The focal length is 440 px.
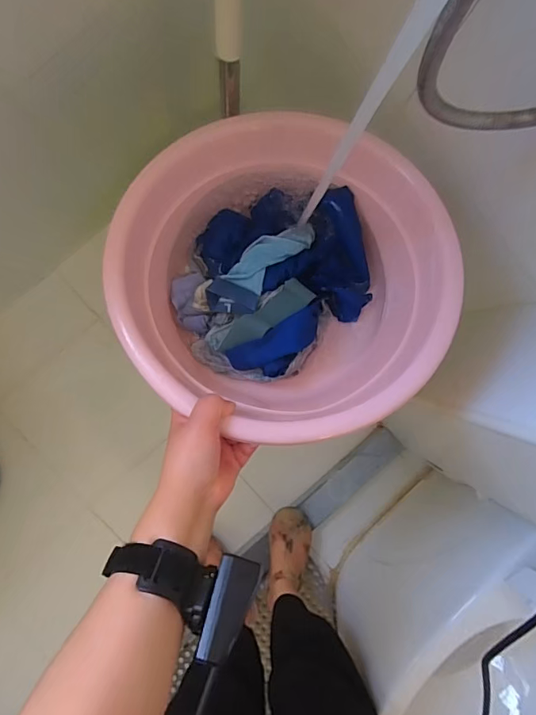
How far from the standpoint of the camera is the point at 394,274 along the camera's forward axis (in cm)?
51.3

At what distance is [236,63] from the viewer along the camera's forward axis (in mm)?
446

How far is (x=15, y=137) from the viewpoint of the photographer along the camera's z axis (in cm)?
74.8

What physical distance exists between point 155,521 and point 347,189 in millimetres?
407

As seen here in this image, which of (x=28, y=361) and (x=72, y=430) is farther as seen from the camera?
(x=72, y=430)

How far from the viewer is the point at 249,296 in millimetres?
491

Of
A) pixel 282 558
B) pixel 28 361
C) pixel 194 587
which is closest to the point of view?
pixel 194 587

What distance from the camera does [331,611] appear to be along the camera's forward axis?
102.4 centimetres

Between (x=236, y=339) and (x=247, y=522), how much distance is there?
0.633 metres

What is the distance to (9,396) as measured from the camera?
1.043 metres

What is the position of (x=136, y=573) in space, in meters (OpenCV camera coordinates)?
(-0.089, 0.146, 0.300)

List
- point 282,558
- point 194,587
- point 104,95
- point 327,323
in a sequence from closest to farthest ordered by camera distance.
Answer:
1. point 194,587
2. point 327,323
3. point 104,95
4. point 282,558

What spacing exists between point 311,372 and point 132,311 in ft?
0.714

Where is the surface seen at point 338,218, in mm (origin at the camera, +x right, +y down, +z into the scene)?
(82, -163, 519)

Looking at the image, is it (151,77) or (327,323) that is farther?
(151,77)

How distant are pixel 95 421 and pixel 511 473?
0.972 m

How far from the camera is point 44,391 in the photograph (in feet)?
3.584

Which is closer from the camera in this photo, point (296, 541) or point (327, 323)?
point (327, 323)

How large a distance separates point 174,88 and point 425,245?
616mm

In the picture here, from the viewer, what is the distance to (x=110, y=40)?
738mm

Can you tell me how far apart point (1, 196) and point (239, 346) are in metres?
0.646

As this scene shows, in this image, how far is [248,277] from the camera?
48.3 cm

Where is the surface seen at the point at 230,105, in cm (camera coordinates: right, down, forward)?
(-4.2, -28.2, 49.5)
